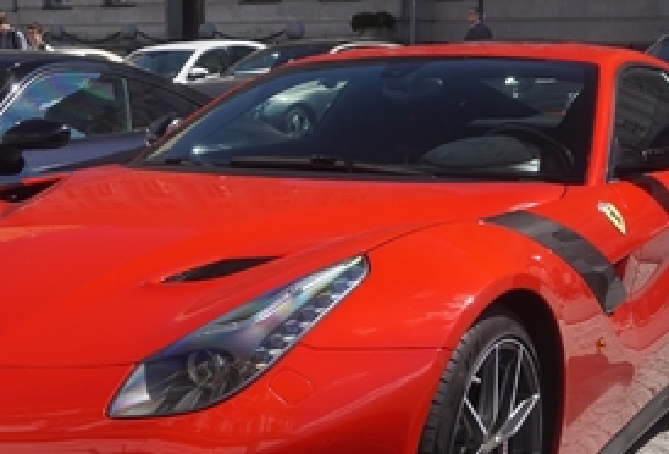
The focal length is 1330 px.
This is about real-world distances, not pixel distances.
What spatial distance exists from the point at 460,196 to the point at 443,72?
84 cm

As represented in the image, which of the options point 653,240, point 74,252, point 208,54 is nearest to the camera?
point 74,252

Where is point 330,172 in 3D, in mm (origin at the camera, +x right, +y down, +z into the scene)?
(-14, -160, 3965)

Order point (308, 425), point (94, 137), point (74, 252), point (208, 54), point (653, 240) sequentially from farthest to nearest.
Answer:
point (208, 54), point (94, 137), point (653, 240), point (74, 252), point (308, 425)

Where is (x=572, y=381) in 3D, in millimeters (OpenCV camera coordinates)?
(608, 401, 3484)

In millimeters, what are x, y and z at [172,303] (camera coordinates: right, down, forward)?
(-359, 169, 2922)

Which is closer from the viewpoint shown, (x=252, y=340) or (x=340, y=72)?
(x=252, y=340)

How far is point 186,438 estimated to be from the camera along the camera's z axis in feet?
8.38

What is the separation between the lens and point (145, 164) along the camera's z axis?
4316 millimetres

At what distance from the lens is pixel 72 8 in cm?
4140

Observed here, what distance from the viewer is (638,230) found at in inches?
156

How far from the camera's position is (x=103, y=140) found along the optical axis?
6397 mm

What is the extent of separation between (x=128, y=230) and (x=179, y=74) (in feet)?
46.6

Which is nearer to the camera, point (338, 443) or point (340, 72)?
point (338, 443)

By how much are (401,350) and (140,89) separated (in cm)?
434

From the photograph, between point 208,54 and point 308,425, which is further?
point 208,54

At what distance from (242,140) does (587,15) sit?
2848 cm

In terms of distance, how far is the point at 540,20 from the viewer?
3242cm

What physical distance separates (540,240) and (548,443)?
20.6 inches

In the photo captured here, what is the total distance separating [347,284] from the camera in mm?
2946

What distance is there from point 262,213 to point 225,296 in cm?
59

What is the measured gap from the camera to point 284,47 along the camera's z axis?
59.5 ft

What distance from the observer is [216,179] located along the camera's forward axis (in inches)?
155
